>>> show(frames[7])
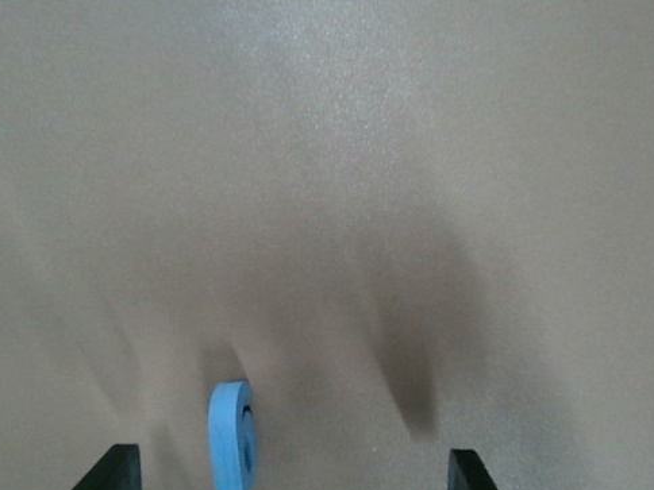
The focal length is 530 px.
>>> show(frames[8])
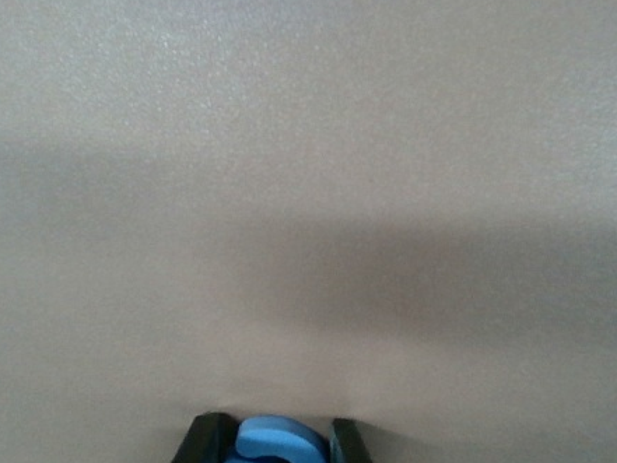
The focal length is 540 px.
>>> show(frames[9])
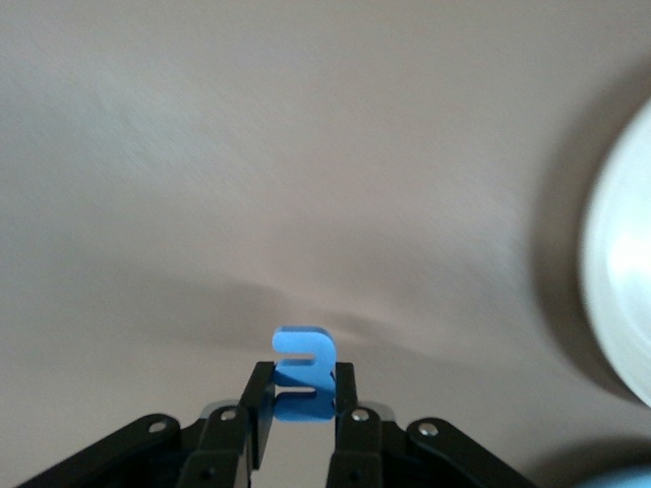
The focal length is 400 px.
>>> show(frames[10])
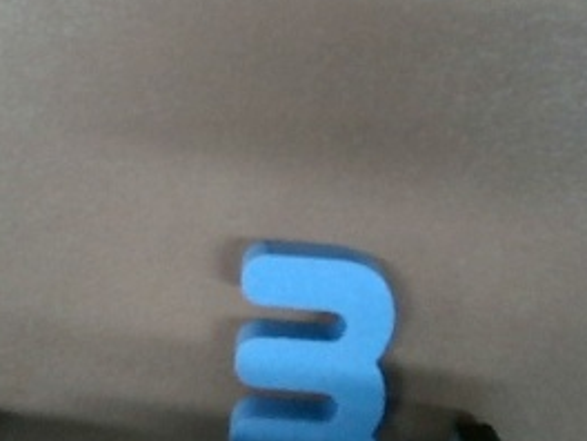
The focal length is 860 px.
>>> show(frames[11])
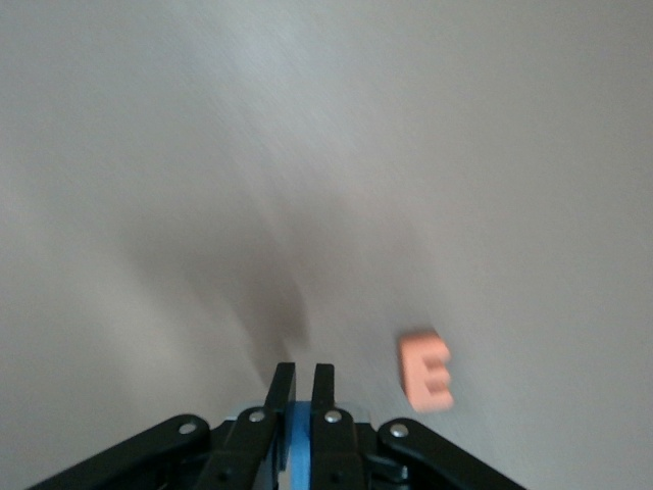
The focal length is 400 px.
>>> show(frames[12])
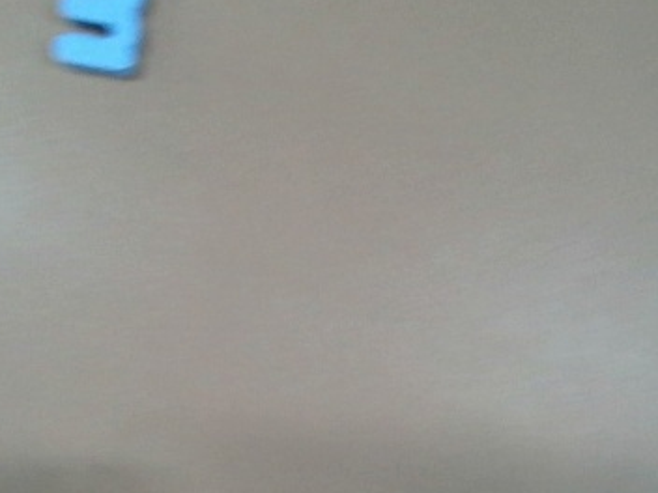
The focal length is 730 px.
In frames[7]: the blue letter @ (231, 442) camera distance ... 14.2 centimetres
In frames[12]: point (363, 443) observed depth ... 23.3 centimetres
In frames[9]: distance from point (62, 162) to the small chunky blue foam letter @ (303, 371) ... 15.9 centimetres
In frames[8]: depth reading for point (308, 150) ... 14.3 centimetres
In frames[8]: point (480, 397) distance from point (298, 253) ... 6.4 centimetres
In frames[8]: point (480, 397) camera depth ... 14.7 centimetres
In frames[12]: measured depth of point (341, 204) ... 24.1 centimetres
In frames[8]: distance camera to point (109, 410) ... 15.6 centimetres
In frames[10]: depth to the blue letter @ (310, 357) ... 14.0 centimetres
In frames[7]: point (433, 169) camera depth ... 15.5 centimetres
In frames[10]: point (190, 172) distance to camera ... 13.8 centimetres
